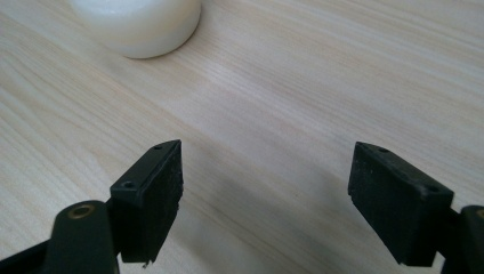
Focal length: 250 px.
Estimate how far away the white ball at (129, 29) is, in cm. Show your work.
Actual size ≈ 5.3 cm
Endpoints: (89, 29), (194, 29)
Apparent size = 194 - 89 = 105 px
Distance = focal length * actual size / apparent size = 250 * 5.3 / 105 = 12.6 cm
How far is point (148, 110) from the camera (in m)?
0.134
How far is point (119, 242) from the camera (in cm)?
6.6
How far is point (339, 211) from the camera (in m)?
0.111
